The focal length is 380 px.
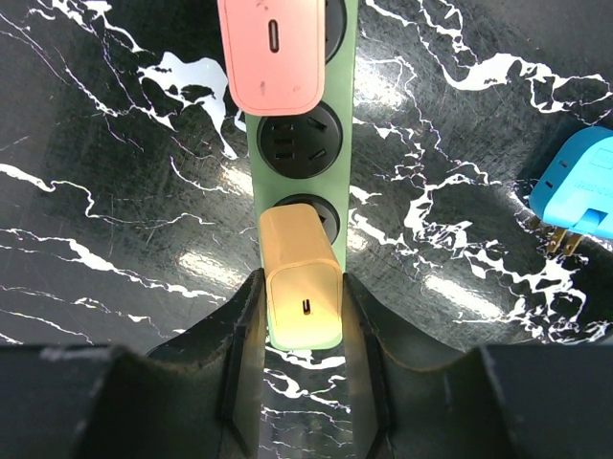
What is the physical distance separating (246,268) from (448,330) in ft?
0.519

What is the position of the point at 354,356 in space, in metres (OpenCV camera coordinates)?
(0.014, 0.039, 0.119)

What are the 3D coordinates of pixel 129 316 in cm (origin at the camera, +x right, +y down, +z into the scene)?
(-12.1, 5.5, 25.0)

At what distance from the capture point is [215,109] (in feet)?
0.590

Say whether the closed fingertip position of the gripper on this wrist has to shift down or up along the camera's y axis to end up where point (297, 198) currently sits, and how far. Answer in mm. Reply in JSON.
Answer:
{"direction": "up", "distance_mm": 36}

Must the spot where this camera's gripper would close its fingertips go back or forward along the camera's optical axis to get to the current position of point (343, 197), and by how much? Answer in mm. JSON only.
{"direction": "forward", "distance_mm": 29}

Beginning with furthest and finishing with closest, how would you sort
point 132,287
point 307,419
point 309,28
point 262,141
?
1. point 307,419
2. point 132,287
3. point 262,141
4. point 309,28

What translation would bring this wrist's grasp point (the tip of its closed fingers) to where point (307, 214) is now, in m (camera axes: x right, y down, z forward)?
(0.001, -0.028, 0.016)

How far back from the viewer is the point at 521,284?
0.845ft

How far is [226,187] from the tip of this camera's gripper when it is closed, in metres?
0.082

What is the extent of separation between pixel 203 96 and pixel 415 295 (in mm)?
182

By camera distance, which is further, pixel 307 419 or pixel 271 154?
pixel 307 419

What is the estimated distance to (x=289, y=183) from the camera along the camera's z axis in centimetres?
17.2

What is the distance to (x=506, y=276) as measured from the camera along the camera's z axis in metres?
0.253

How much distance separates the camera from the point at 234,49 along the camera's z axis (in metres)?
0.101

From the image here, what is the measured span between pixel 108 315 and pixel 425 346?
235 millimetres

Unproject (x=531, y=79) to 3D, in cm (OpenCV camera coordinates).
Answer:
(10.8, -7.5, 18.2)

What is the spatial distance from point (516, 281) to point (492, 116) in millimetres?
124

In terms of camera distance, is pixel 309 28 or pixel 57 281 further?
pixel 57 281

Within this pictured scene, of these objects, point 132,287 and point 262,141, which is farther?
point 132,287

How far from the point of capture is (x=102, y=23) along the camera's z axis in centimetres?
15.7

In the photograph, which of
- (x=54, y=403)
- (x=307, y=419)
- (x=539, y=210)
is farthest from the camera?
(x=307, y=419)

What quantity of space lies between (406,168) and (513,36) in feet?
0.252

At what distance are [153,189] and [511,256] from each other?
0.223 metres

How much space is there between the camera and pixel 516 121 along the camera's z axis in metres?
0.193

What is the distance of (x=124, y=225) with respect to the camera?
0.694 feet

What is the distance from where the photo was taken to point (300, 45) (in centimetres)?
10.1
